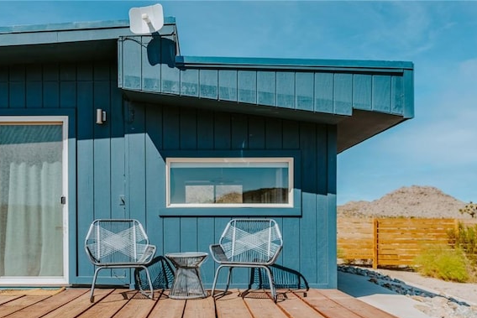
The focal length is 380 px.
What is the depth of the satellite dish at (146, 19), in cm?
345.3
